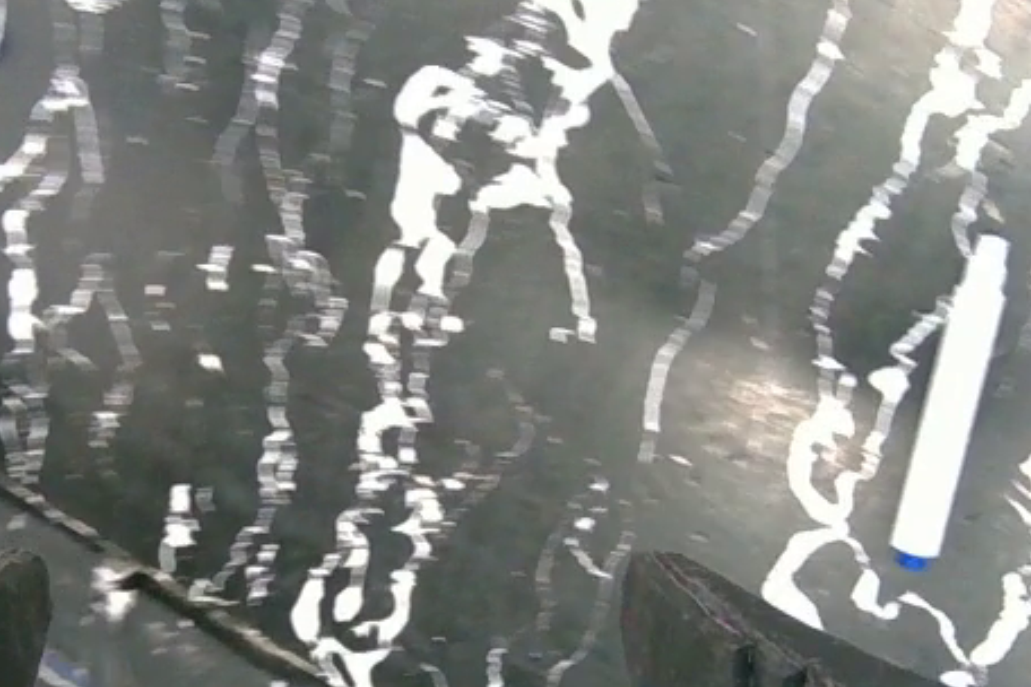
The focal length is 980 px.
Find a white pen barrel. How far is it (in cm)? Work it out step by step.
Position in the image: (973, 319)
Endpoints: (910, 565), (994, 239)
Size in pixels = sqrt((994 - 910)^2 + (565 - 239)^2) = 337 px
Actual size: about 8.2 cm
Distance = focal length * actual size / size in pixels = 980 * 8.2 / 337 = 23.8 cm
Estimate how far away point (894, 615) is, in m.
0.260
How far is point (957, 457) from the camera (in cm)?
23.9
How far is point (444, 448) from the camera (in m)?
0.316
